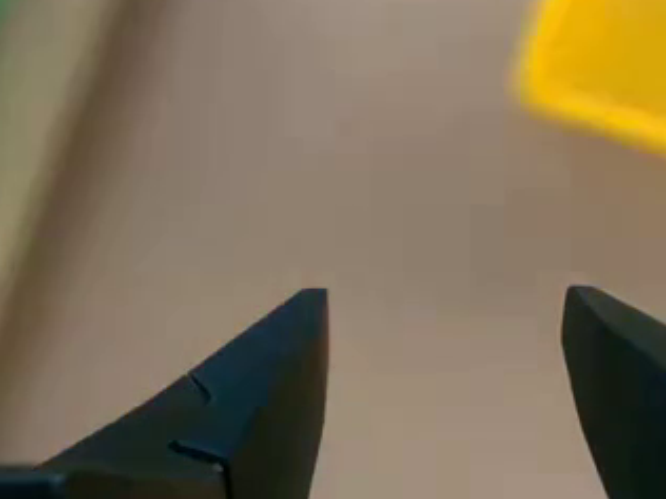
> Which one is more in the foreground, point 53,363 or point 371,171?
The closer one is point 371,171.
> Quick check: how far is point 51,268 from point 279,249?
Straight line: 0.087 meters.
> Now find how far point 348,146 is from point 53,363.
Roughly 0.140 meters in a straight line.
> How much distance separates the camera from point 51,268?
Close to 0.265 meters.
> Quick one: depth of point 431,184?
Roughly 0.231 meters.
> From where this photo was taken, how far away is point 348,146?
It's roughly 0.238 meters from the lens.
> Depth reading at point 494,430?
It's about 0.230 meters away.
